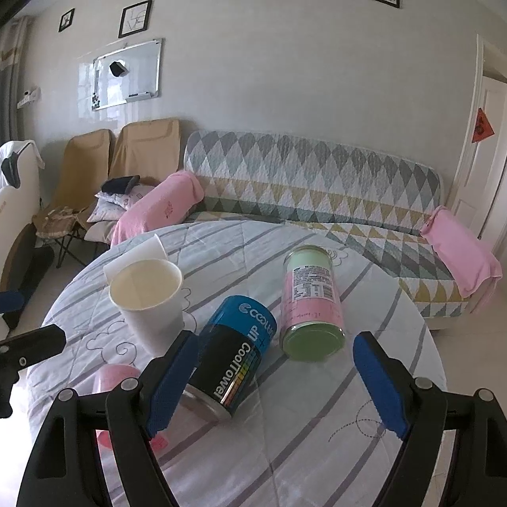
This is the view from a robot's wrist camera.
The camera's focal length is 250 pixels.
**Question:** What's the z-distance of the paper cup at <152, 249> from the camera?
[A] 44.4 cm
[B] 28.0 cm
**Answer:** [B] 28.0 cm

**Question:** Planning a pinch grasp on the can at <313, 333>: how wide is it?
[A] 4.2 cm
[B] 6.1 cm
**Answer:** [B] 6.1 cm

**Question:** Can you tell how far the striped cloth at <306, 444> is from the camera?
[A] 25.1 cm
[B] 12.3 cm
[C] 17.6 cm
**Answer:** [C] 17.6 cm

